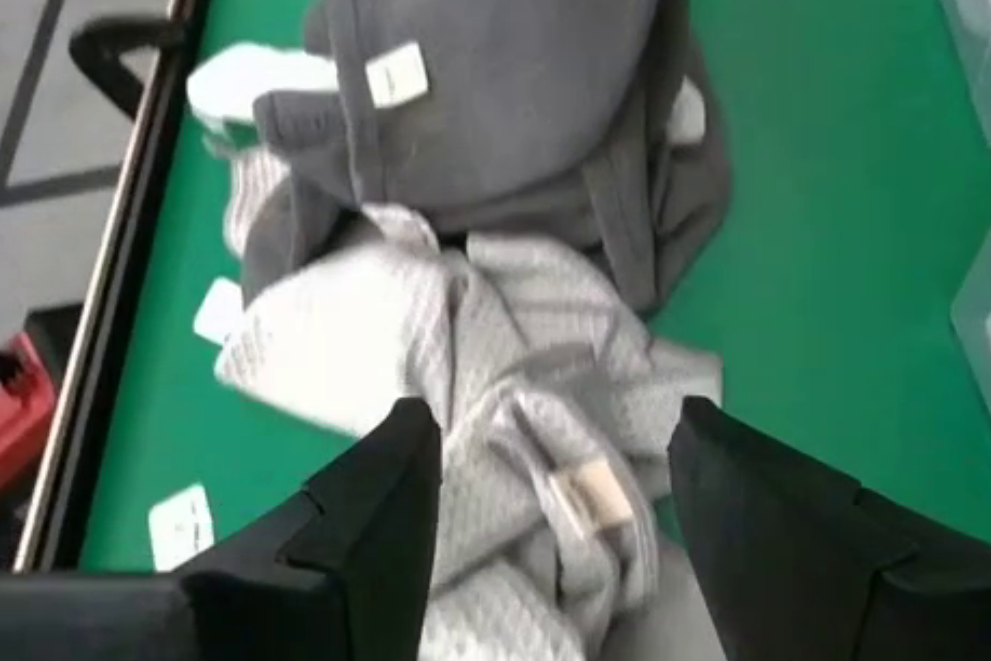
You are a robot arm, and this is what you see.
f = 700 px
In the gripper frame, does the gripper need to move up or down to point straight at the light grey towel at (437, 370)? In the gripper's own frame, pointing straight at the light grey towel at (437, 370) requires the gripper to move down.
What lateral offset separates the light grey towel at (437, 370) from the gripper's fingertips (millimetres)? The lateral shift required before the jaws line up with the light grey towel at (437, 370) is 34 mm left.
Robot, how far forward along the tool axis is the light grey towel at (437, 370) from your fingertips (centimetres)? The remaining forward travel before the fingers are even with the light grey towel at (437, 370) is 19.7 cm.
